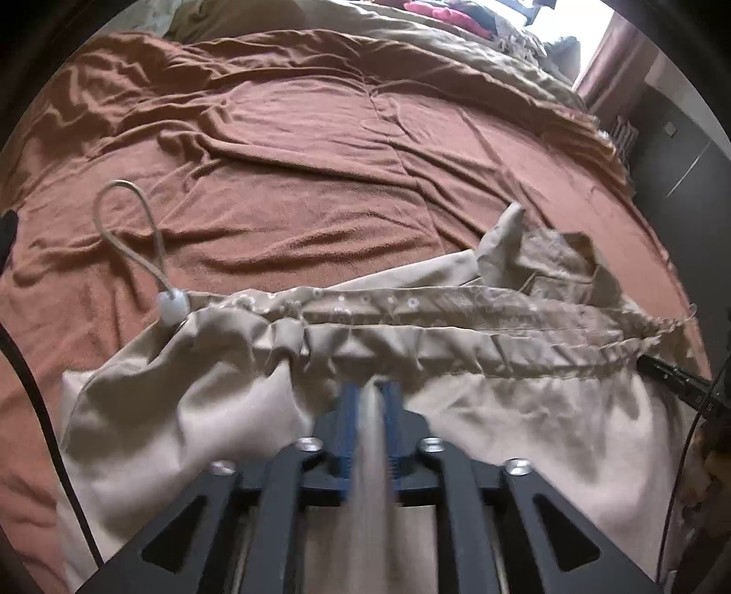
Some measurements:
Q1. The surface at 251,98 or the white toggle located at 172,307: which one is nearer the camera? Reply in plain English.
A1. It's the white toggle located at 172,307.

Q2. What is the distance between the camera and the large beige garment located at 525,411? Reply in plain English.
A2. About 135mm from the camera.

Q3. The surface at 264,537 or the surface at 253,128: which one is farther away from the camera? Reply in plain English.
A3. The surface at 253,128, I'd say.

